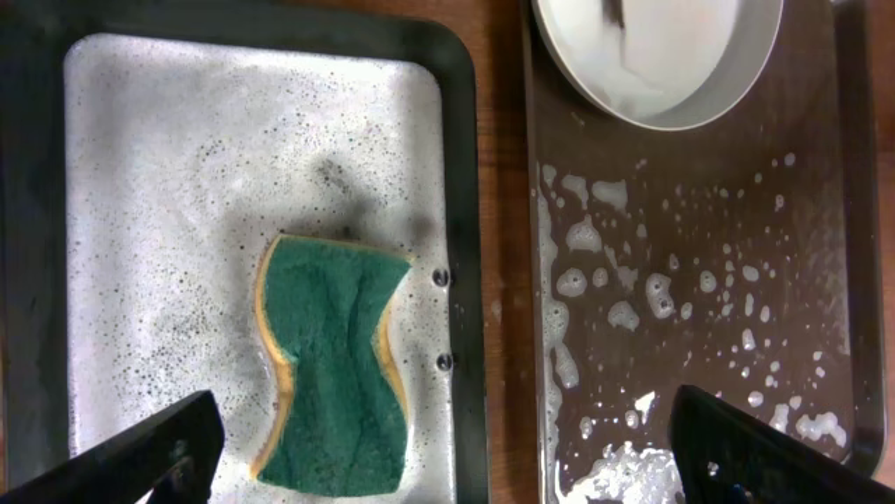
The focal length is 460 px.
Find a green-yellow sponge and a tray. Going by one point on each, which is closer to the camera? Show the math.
Green-yellow sponge: pixel (336, 364), depth ≈ 21.3 cm
Tray: pixel (701, 282), depth ≈ 31.3 cm
Compare the depths: 21.3 < 31.3
Closer to the camera: green-yellow sponge
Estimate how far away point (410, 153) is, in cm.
24.8
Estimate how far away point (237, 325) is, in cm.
22.0
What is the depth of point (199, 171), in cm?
21.7
